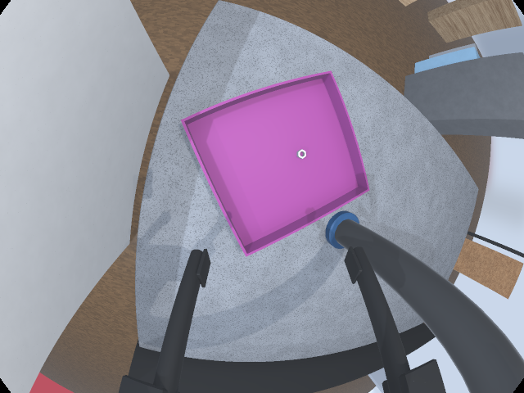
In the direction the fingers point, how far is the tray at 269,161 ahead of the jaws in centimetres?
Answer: 26.8 cm.
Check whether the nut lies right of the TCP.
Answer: Yes.
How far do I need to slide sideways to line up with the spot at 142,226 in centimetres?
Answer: Left by 24.9 cm.
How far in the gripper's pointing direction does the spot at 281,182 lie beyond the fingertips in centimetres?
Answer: 25.9 cm.
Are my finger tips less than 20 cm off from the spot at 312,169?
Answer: No.
